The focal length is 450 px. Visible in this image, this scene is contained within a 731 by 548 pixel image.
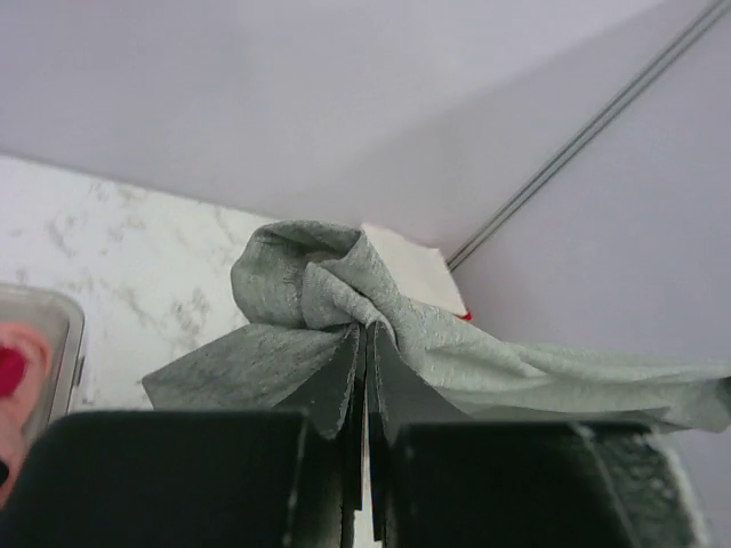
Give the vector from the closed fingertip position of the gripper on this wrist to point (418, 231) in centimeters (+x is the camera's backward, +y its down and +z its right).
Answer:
(-100.0, -13.4, 12.2)

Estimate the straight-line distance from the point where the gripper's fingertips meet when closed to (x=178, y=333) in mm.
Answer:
609

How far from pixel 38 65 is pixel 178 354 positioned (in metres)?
0.452

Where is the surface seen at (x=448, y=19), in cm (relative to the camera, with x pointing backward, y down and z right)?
(-72.9, -42.1, 12.6)

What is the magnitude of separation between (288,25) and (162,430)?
753 millimetres

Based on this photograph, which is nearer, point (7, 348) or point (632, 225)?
point (7, 348)

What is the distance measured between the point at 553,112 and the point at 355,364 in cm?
100.7

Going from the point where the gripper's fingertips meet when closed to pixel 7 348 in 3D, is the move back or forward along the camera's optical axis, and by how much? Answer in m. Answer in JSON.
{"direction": "forward", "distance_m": 0.334}

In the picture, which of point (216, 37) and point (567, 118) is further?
point (567, 118)

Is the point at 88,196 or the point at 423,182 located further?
the point at 423,182

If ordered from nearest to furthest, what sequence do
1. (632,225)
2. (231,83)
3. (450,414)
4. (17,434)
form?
(450,414)
(17,434)
(231,83)
(632,225)

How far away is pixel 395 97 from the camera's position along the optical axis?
0.819 meters

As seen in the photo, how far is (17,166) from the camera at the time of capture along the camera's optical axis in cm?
70.4

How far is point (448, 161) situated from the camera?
38.70 inches

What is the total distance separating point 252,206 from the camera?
932 millimetres

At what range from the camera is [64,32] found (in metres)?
0.598

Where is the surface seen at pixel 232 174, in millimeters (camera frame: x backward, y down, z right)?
(-856, -196, -267)

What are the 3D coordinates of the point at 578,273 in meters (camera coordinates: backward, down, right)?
(-0.999, -0.006, 0.464)

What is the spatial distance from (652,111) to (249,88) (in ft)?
2.658

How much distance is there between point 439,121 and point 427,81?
97 millimetres

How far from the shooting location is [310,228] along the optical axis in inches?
7.47

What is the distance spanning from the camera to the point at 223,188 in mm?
877

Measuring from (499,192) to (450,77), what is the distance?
14.90 inches

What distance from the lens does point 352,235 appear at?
0.187m

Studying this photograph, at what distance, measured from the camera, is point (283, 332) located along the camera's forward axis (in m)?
0.183

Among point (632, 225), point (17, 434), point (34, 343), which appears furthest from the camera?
point (632, 225)

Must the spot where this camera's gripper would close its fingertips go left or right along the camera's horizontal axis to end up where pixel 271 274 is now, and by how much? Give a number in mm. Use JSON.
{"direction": "left", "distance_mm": 40}
